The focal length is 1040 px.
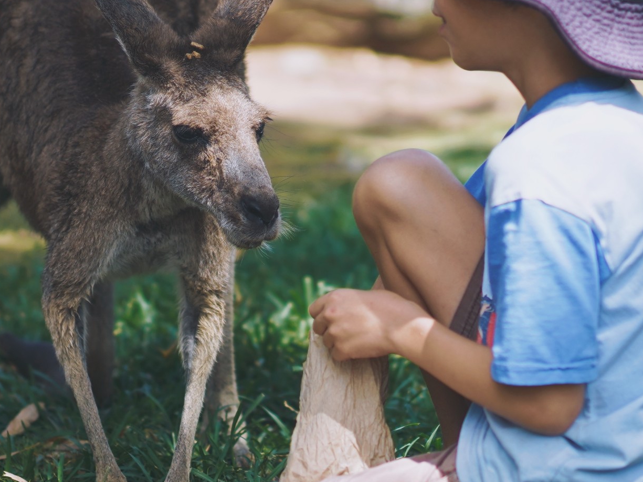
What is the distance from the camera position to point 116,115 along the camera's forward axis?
2876mm

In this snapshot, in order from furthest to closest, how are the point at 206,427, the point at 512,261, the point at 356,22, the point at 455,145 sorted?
the point at 356,22 → the point at 455,145 → the point at 206,427 → the point at 512,261

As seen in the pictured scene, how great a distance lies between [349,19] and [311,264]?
4793 mm

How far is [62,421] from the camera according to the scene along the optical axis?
10.1ft

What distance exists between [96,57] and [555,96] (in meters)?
1.62

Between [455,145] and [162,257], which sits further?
[455,145]

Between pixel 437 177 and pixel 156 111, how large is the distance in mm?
863

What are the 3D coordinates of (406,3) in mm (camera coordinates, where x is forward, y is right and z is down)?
(8399, 685, -1925)

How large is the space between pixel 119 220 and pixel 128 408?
69cm

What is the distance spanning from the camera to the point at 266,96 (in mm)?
8006

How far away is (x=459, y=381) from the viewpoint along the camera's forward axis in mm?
1892

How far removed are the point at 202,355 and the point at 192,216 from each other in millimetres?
366

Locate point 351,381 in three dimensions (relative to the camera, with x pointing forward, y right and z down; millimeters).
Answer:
(2158, 61, 288)

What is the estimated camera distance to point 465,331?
2042 mm

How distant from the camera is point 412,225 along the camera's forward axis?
2074 mm

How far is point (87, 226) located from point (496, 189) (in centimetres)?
127

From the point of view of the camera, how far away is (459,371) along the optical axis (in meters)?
1.89

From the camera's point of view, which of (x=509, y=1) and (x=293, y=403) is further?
(x=293, y=403)

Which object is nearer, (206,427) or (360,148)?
(206,427)

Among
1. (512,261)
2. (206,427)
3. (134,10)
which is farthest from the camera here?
(206,427)

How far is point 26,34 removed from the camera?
121 inches

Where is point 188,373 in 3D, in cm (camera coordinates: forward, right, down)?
(274, -35, 35)

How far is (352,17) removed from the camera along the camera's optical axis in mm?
8562
